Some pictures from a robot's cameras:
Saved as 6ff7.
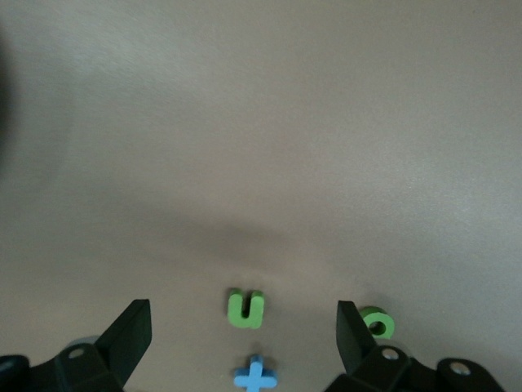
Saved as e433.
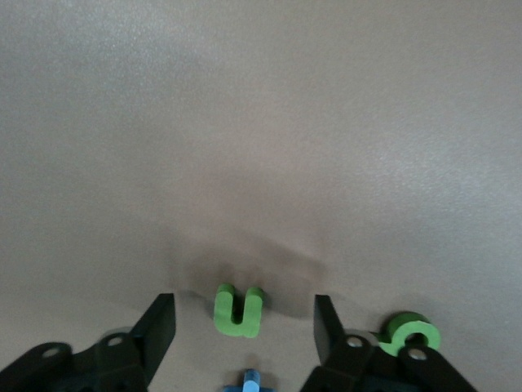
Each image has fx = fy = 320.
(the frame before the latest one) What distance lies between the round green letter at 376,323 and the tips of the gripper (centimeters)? 10.8 centimetres from the fingertips.
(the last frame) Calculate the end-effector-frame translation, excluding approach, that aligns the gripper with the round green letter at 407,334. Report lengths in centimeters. You'd go 8.1 centimetres right and 0.4 centimetres down.
